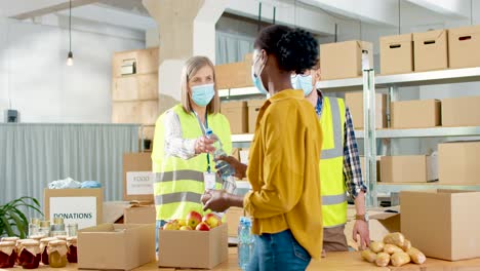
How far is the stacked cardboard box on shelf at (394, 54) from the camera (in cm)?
482.8
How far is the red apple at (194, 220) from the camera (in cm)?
225.0
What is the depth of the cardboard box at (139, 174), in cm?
450.4
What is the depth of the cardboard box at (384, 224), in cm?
275.6
